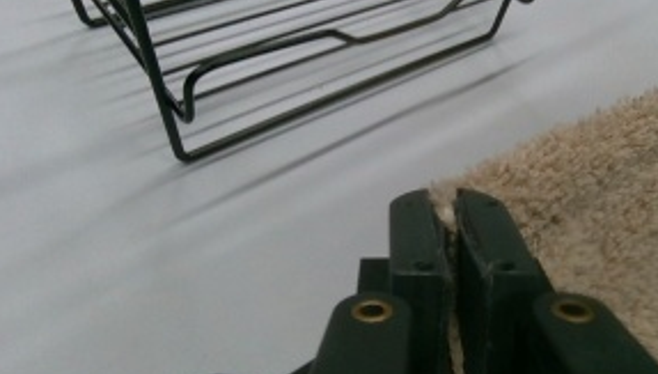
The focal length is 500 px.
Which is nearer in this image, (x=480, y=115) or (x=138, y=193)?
(x=138, y=193)

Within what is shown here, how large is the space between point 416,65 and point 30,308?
20.4 centimetres

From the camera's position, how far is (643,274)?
0.15 m

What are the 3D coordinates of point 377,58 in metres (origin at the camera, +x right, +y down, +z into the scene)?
(0.027, -0.070, 0.272)

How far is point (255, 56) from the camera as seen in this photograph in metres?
0.24

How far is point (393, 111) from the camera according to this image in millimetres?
248

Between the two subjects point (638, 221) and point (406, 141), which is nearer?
point (638, 221)

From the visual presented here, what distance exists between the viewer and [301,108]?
0.24 metres

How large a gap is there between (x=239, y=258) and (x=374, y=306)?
0.13 m

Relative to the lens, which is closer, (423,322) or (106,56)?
(423,322)

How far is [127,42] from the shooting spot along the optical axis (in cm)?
25.0

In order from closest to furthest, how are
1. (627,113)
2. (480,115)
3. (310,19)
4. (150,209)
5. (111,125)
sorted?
(627,113) → (150,209) → (111,125) → (480,115) → (310,19)

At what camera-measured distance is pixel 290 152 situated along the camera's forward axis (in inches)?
8.88

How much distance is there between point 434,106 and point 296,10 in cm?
10.2

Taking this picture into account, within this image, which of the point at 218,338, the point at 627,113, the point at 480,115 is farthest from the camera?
the point at 480,115

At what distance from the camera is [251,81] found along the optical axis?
0.827ft

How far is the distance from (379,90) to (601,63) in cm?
14.8

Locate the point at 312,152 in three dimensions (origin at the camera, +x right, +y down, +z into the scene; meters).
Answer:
(-0.007, -0.015, 0.226)

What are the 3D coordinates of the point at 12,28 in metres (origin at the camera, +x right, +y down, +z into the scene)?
(-0.151, -0.076, 0.262)

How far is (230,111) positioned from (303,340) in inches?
4.55

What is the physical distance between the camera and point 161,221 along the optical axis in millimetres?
199

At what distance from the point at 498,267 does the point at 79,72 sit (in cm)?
23.3

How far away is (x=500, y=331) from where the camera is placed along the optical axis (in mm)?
72
